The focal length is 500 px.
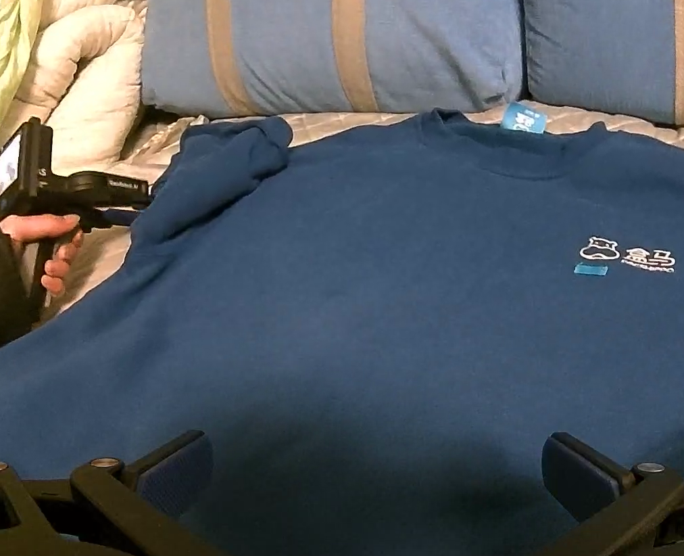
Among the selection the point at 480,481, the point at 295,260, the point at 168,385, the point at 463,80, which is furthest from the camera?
the point at 463,80

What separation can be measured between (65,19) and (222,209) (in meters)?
0.48

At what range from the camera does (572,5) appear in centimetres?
40.9

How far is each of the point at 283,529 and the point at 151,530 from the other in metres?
0.15

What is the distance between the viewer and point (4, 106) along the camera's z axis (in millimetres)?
532

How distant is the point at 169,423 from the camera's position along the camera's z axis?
0.853ft

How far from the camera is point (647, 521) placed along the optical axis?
62 millimetres

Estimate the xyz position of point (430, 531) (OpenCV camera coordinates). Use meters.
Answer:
(0.034, 0.099, 0.179)

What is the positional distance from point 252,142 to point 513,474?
405 mm

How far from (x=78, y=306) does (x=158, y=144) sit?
417mm

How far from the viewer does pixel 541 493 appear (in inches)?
6.99

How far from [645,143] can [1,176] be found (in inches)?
22.48

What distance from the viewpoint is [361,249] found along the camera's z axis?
34.1cm

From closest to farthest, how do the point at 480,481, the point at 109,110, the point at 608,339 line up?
the point at 480,481
the point at 608,339
the point at 109,110

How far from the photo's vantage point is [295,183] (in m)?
0.46

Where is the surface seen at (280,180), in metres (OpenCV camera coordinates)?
(-0.058, -0.092, 0.473)

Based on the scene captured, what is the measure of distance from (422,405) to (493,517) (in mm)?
67

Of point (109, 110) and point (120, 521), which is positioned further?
point (109, 110)

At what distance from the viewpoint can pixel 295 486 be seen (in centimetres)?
21.4

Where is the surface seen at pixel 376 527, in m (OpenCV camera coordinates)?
(0.013, 0.101, 0.188)

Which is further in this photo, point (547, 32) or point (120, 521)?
point (547, 32)

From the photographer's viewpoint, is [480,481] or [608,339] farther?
[608,339]

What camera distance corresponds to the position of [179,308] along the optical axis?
0.34m
